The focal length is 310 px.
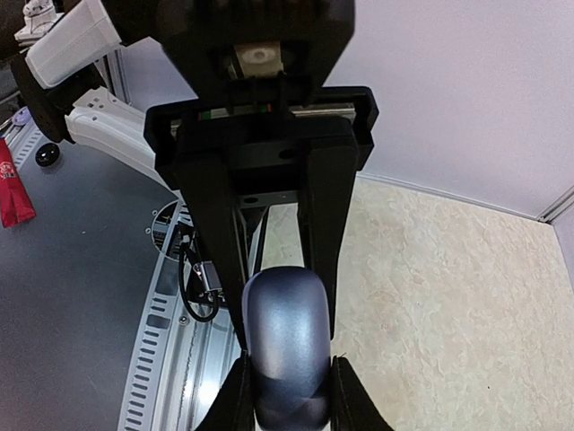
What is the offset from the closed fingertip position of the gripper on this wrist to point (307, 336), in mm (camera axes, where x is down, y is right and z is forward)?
(-16, 4, -6)

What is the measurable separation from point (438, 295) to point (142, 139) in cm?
45.0

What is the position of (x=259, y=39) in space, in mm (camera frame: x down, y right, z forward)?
(-30, -5, 47)

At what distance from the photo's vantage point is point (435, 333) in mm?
384

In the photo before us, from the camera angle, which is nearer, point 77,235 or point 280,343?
point 280,343

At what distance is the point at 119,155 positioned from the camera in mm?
300

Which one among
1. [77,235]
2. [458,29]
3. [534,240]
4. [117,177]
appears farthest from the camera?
[534,240]

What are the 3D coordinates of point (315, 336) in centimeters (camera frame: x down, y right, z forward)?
(3.7, 0.8, 8.9)

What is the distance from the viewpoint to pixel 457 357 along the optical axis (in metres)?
0.37

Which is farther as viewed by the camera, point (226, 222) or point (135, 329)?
point (135, 329)

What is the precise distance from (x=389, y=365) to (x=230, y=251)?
0.34 m

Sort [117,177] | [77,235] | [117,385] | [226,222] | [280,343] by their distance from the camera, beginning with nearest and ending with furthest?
[280,343], [226,222], [117,385], [77,235], [117,177]

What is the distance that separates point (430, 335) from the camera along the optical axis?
15.02 inches

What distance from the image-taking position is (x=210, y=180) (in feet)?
0.36

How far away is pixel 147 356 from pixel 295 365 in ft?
1.00

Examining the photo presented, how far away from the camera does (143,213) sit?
1.341 feet

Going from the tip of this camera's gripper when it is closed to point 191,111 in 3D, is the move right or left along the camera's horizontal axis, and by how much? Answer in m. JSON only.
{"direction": "left", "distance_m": 0.041}

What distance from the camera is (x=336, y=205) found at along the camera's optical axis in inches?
4.45

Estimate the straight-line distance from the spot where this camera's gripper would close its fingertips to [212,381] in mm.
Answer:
271

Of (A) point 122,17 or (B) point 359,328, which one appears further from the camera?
(B) point 359,328

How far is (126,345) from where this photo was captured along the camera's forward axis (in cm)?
30.9

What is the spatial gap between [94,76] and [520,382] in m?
0.76

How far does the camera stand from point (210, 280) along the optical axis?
0.35 metres

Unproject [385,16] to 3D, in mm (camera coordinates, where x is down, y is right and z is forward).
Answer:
(-261, 128, 333)

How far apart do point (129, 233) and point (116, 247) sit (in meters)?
0.03

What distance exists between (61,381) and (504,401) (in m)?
0.62

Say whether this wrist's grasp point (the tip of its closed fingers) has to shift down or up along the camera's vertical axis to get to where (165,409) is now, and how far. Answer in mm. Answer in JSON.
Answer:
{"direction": "down", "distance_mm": 167}
